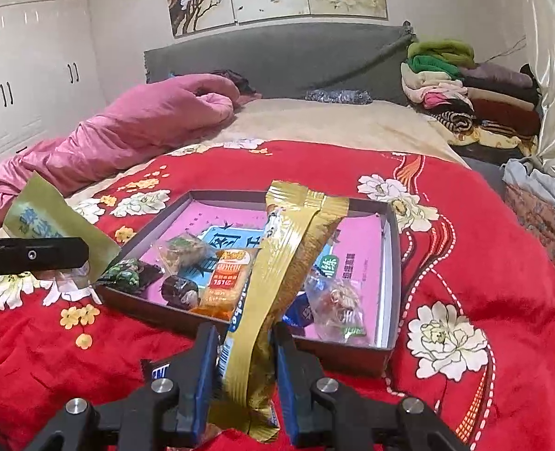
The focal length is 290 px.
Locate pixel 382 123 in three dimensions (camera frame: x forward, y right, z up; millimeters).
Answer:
(1025, 421, 408)

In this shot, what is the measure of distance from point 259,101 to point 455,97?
1.271 metres

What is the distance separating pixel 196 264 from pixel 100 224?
8.27 inches

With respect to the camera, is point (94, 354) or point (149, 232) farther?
point (149, 232)

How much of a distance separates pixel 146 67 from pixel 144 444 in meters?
2.770

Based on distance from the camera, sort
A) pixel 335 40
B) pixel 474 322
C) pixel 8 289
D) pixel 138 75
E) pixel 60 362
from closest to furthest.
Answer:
pixel 60 362
pixel 474 322
pixel 8 289
pixel 335 40
pixel 138 75

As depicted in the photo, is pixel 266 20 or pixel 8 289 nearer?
pixel 8 289

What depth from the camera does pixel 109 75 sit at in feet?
7.414

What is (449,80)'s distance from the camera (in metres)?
1.292

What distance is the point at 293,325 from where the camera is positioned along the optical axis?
21.8 centimetres

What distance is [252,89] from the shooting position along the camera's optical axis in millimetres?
1974

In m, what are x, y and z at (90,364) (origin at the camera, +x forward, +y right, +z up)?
(0.194, -0.167, -0.122)

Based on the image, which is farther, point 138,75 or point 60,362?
point 138,75

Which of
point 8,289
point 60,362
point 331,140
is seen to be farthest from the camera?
point 331,140

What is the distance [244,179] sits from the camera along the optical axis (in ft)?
1.747

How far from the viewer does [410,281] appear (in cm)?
26.0

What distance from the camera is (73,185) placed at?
0.655 m

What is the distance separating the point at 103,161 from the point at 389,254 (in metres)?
0.767

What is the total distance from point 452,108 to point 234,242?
5.066 ft

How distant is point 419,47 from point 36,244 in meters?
1.995

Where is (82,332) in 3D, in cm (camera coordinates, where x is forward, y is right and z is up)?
(22.0, -19.3, -10.3)

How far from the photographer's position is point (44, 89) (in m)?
1.683

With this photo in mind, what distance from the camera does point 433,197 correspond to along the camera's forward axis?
0.424 m
